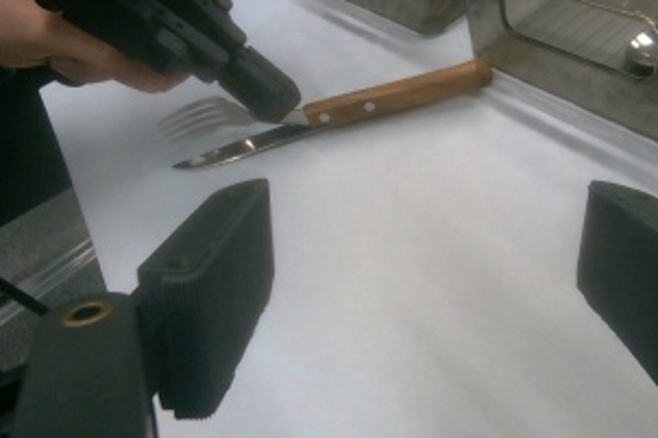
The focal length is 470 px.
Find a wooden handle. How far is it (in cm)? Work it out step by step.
Position in the image: (401, 94)
Edge pixels: (308, 119), (491, 71)
Size in the image = sqrt((491 - 308)^2 + (119 - 71)^2) = 189 px
True size: about 10.8 cm
Distance from the camera = focal length * true size / size in the image = 470 * 10.8 / 189 = 26.9 cm
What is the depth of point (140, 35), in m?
0.216
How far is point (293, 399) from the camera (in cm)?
18.4
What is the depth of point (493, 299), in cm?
18.9
